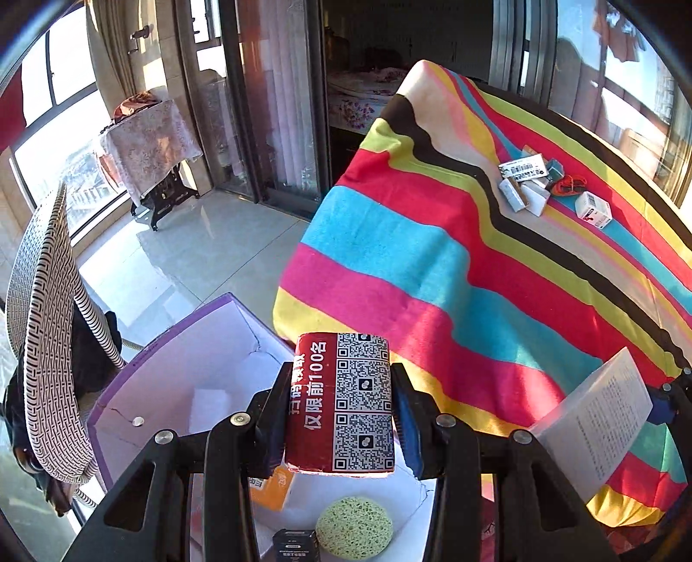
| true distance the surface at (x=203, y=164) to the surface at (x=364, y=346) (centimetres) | 172.9 |
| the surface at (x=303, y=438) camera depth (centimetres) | 8.1 |
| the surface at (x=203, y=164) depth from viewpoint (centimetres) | 133.2 |
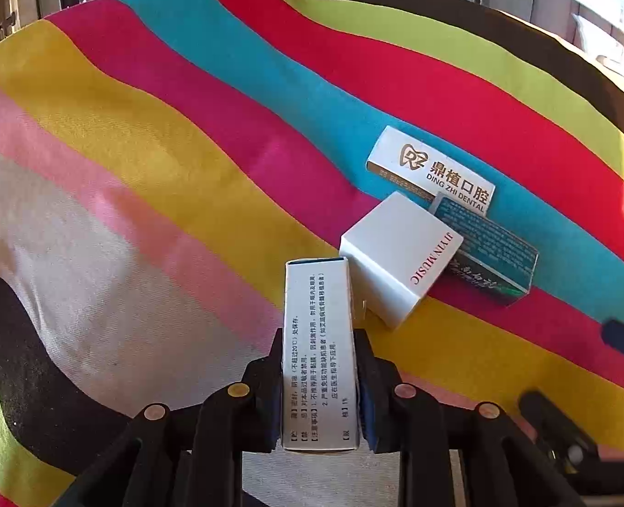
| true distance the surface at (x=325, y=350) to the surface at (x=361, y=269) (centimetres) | 3.9 |
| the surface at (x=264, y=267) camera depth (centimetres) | 14.4 |
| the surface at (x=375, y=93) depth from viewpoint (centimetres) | 19.0 |
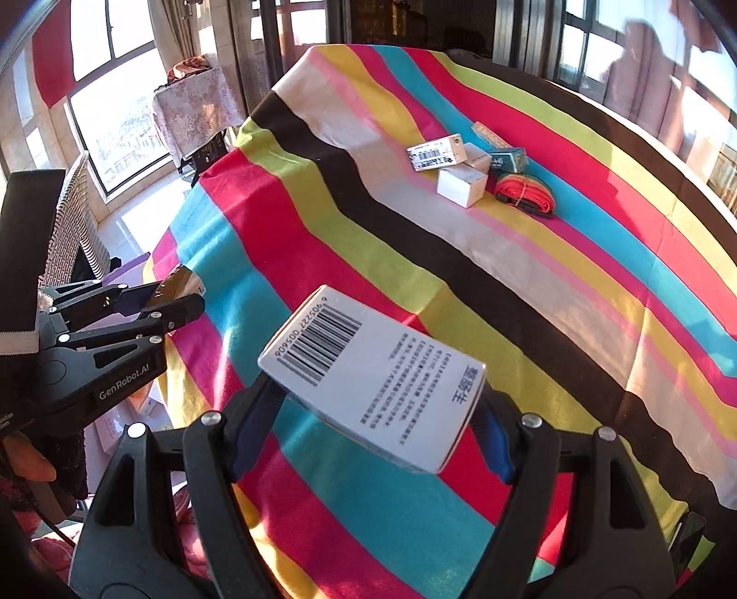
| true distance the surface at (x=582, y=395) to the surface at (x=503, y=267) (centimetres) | 13.6 |
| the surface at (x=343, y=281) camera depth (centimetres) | 23.5 |
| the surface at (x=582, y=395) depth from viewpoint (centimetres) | 16.2 |
